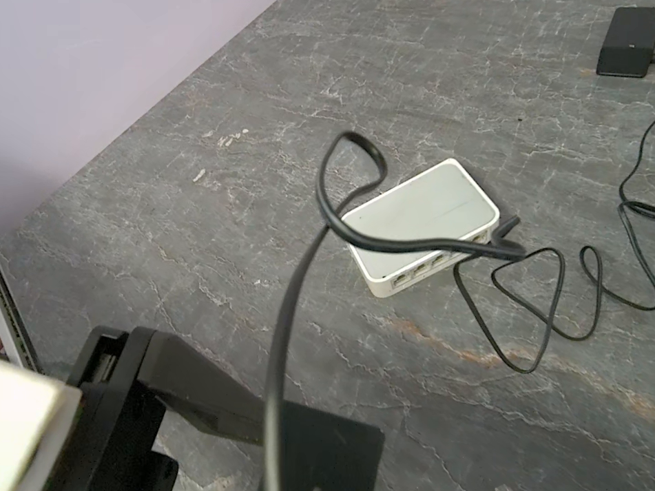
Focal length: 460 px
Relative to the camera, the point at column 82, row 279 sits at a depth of 45.4 cm.
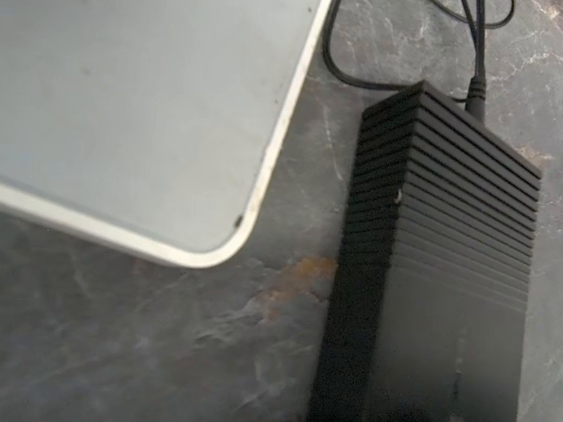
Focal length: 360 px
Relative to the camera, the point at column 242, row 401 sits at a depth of 9.5 cm.
